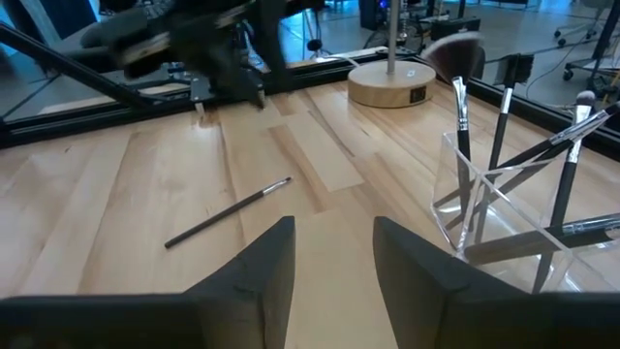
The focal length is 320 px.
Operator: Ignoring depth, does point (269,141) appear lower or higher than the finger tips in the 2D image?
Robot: Point (269,141) is higher in the 2D image.
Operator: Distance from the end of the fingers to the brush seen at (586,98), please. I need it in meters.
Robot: 0.210m in a straight line.
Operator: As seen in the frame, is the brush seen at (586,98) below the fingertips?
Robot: No.
